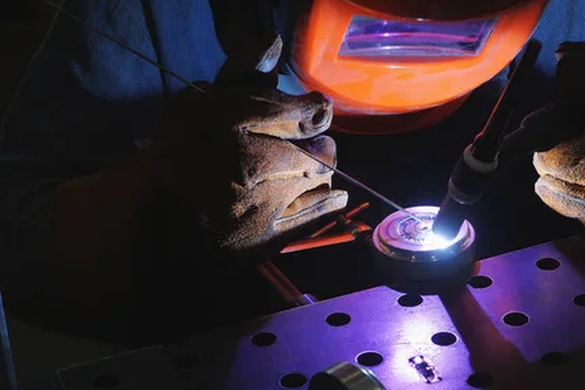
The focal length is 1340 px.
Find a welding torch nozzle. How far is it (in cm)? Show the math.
Pixel: (463, 192)
Edge pixels: (441, 237), (479, 159)
Size in the image = sqrt((479 - 441)**2 + (237 - 159)**2) = 87 px
Real size ~ 5.7 cm
Distance = focal length * real size / size in the image = 1340 * 5.7 / 87 = 87.8 cm
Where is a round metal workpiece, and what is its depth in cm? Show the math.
Pixel: (422, 245)
Edge pixels: (373, 233), (471, 257)
Size in the image = sqrt((471 - 373)**2 + (257 - 233)**2) = 101 px
Real size ~ 7.0 cm
Distance = focal length * real size / size in the image = 1340 * 7.0 / 101 = 92.9 cm
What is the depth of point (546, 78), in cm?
132.5
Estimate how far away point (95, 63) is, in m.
1.129
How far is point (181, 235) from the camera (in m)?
1.035
